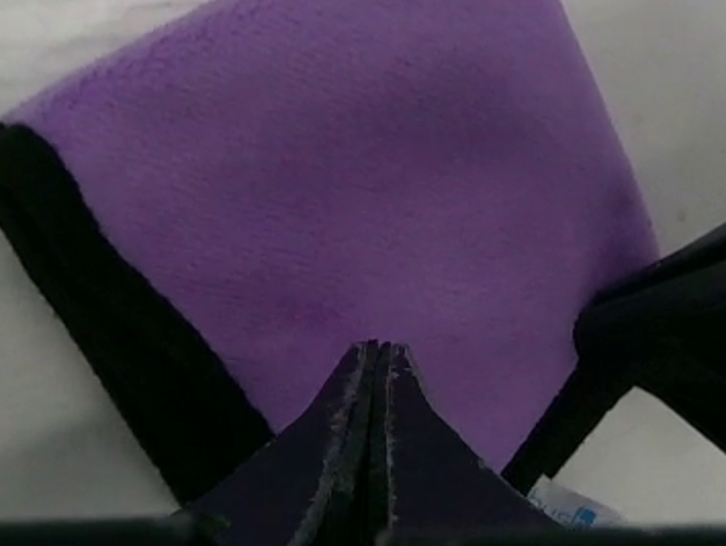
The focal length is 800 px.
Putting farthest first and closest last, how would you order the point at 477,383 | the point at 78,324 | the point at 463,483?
1. the point at 477,383
2. the point at 78,324
3. the point at 463,483

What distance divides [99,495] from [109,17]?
103 millimetres

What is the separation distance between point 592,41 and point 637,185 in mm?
45

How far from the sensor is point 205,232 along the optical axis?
0.173 m

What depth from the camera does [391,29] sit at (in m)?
0.184

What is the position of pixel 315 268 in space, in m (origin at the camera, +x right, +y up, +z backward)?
(-0.011, 0.001, -0.185)

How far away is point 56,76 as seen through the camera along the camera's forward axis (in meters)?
0.167

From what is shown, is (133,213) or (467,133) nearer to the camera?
(133,213)

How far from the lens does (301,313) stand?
0.185 meters

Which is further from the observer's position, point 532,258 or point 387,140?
point 532,258

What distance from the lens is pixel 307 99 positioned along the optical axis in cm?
17.7

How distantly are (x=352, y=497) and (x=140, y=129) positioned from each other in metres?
0.106

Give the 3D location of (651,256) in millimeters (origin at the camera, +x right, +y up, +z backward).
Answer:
(85, 5, -230)

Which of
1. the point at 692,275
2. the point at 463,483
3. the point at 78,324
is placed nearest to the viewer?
the point at 463,483

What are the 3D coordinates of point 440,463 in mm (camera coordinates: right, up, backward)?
(9, -21, -89)

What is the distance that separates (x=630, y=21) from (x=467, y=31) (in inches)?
2.87

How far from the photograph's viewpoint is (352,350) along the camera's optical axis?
0.457 feet

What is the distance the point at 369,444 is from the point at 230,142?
0.308 feet

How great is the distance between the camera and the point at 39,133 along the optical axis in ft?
0.512

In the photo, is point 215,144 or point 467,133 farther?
point 467,133

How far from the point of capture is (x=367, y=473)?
89 mm

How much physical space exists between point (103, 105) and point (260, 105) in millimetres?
32

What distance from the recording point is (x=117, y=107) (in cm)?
16.1
